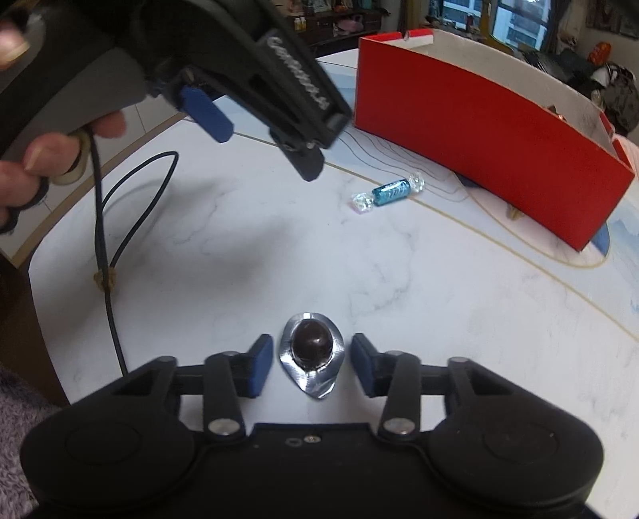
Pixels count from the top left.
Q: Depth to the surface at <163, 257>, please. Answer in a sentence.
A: The surface at <163, 257> is at a depth of 19.8 centimetres.
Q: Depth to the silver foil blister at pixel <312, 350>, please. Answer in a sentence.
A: The silver foil blister at pixel <312, 350> is at a depth of 13.6 centimetres.
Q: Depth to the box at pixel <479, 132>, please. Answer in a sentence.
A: The box at pixel <479, 132> is at a depth of 20.2 centimetres.
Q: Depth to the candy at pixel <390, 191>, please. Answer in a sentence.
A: The candy at pixel <390, 191> is at a depth of 21.6 centimetres.
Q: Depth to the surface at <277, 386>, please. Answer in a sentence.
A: The surface at <277, 386> is at a depth of 14.4 centimetres.
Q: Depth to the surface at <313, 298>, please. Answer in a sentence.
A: The surface at <313, 298> is at a depth of 17.9 centimetres.
